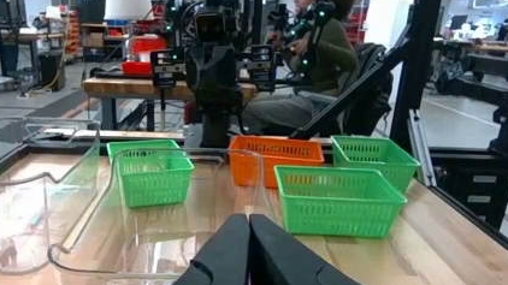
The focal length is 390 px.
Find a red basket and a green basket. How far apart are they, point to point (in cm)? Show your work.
Red basket: at (289, 148), depth ≈ 70.7 cm
Green basket: at (342, 202), depth ≈ 48.4 cm
Difference in the image plane ≈ 8.1 cm
Depth difference = 70.7 − 48.4 = 22.3 cm
Total distance = √(difference in the image plane² + depth difference²) = √(8.1² + 22.3²) = 23.7 cm
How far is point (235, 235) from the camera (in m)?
0.089
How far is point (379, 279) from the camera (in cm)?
42.0
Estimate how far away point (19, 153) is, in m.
0.735
